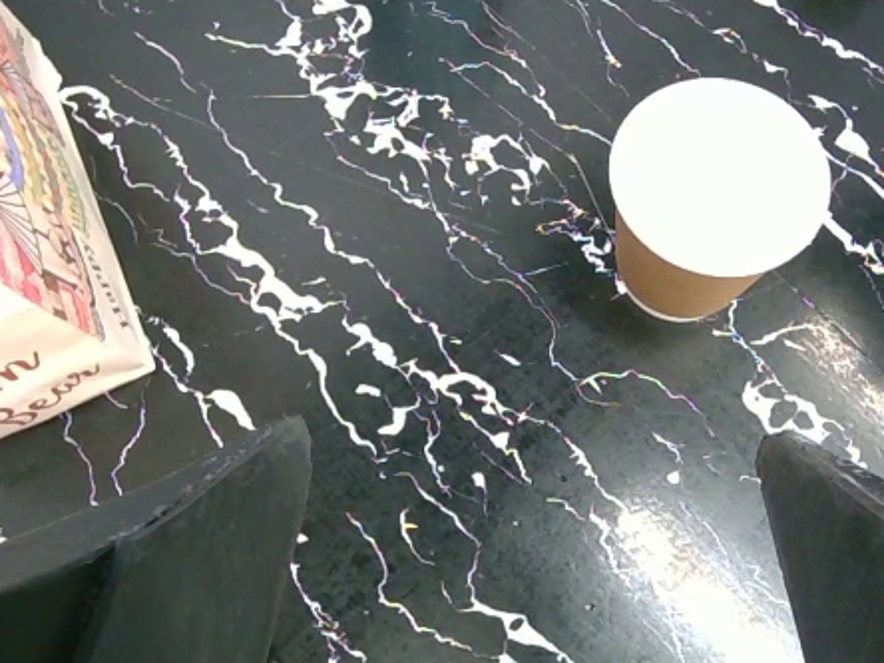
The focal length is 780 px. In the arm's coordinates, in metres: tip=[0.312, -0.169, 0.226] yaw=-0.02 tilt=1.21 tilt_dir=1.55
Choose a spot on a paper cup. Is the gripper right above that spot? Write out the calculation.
Paper cup: at (719, 170)
Spot straight below the gripper: (529, 552)
Gap right in the image ≈ 0.071 m
Gap up in the image ≈ 0.139 m
Image right, in the arm's axes = (cos(yaw), sin(yaw)) = (cos(-0.02), sin(-0.02)) = (1.000, -0.020)
Image up, in the arm's axes = (-sin(yaw), cos(yaw)) = (0.020, 1.000)
Move = gap right * image right + gap up * image up = 0.071 * (1.000, -0.020) + 0.139 * (0.020, 1.000) = (0.074, 0.138) m
New position = tip + move = (0.312, -0.169) + (0.074, 0.138) = (0.386, -0.031) m
Length of the move = sqrt(0.074^2 + 0.138^2) = 0.157 m
Lined up (within 0.02 m)? 0.157 >= 0.02, so no
